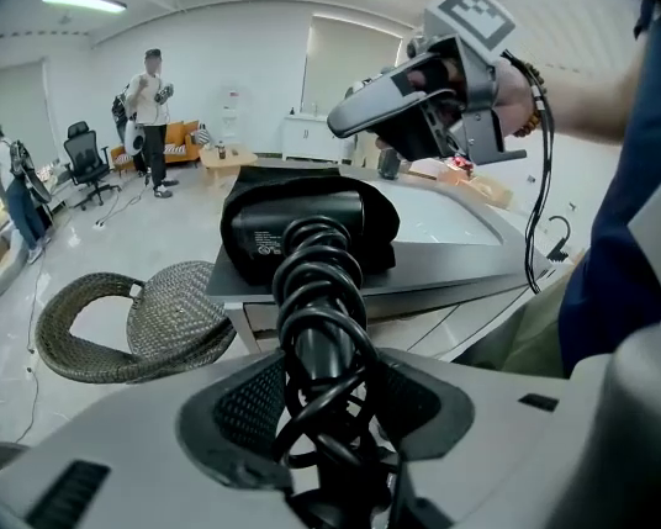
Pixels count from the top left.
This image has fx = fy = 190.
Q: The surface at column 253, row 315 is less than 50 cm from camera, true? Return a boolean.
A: true
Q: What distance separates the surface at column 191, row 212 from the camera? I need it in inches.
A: The surface at column 191, row 212 sits about 61.9 in away.
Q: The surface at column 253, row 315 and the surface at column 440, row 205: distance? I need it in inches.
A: My estimate is 22.8 in.
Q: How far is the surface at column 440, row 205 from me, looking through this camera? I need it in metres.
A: It's about 0.511 m away.
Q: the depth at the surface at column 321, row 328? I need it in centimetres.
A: Somewhere near 10.2 cm.
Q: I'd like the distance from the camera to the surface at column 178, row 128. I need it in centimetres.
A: Approximately 198.0 cm.
